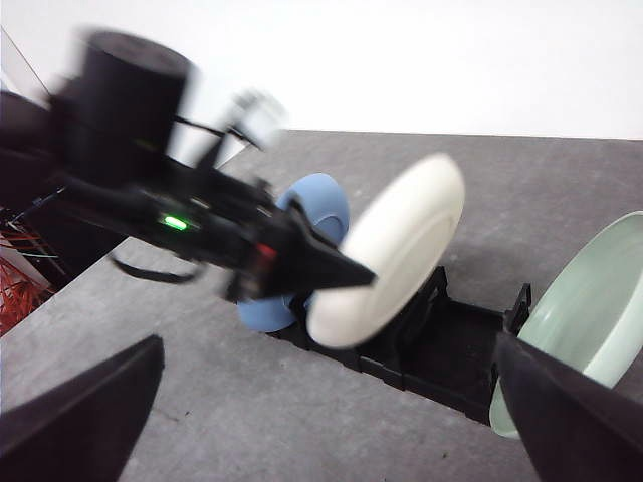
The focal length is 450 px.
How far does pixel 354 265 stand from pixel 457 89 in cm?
57.9

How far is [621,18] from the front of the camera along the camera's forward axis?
1.853 ft

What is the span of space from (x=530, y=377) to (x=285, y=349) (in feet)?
1.588

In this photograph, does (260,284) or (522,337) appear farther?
(522,337)

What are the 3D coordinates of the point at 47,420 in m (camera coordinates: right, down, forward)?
(-0.047, 0.030, 0.077)

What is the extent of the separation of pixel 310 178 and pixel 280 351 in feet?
0.728

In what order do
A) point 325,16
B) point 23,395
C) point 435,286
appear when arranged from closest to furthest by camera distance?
point 435,286 < point 23,395 < point 325,16

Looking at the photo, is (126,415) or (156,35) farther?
(156,35)

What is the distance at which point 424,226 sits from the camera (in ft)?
1.095

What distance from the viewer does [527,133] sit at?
745 millimetres

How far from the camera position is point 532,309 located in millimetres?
490

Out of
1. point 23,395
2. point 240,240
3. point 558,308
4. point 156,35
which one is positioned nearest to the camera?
point 240,240

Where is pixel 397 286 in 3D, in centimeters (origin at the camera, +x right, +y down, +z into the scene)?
(5.2, 3.7, 35.4)

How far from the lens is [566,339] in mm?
413

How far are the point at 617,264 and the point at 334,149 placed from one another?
0.652 m

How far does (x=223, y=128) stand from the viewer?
28.9 centimetres

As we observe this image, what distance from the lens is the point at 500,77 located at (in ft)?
2.336

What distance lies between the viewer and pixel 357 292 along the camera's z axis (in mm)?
318

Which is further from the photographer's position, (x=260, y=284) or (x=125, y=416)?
(x=260, y=284)

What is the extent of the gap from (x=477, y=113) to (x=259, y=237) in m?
0.614

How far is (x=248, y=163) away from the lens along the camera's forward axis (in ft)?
3.413

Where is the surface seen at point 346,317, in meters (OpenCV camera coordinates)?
(0.011, 0.057, 0.328)

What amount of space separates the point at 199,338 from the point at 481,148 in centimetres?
54.1
